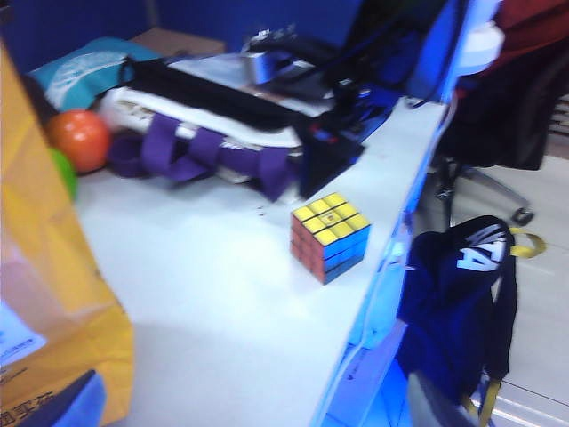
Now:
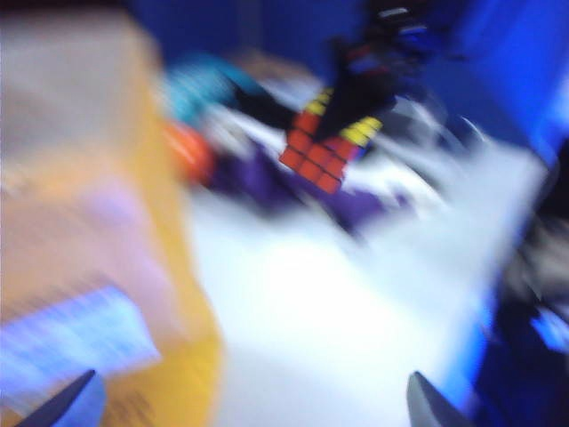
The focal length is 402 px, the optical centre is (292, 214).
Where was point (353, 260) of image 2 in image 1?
[274, 224]
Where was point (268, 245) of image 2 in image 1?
[187, 222]
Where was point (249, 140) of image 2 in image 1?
[149, 114]
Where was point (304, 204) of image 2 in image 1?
[220, 175]
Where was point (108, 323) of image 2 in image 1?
out of view
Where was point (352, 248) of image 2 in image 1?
[273, 212]
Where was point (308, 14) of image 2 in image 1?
out of view
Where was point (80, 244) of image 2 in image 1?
out of view
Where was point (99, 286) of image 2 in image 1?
out of view
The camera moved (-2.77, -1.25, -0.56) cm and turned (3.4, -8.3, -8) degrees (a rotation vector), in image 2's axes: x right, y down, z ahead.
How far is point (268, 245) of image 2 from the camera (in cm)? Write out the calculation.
Match in image 1: (187, 222)
Lens distortion: small
Corrected for the turn = (187, 222) rotated by (-3.4, 8.3, 8) degrees = (245, 235)
Parallax in x = 245 - 268 = -23 px
Pixels from centre = 245 - 292 = -47 px
Depth = (focal length × move right - pixels from centre × move ahead) / parallax = (402 × (-2.77) - (-47) × (-0.56)) / (-23) = (-1113.54 - 26.32) / (-23) = -1139.86 / (-23) = 49.6 cm
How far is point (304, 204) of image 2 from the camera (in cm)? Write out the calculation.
Match in image 1: (220, 175)
Lens distortion: small
Corrected for the turn = (220, 175) rotated by (-3.4, 8.3, 8) degrees = (283, 194)
Parallax in x = 283 - 304 = -21 px
Pixels from centre = 283 - 292 = -9 px
Depth = (focal length × move right - pixels from centre × move ahead) / parallax = (402 × (-2.77) - (-9) × (-0.56)) / (-21) = (-1113.54 - 5.04) / (-21) = -1118.58 / (-21) = 53.3 cm
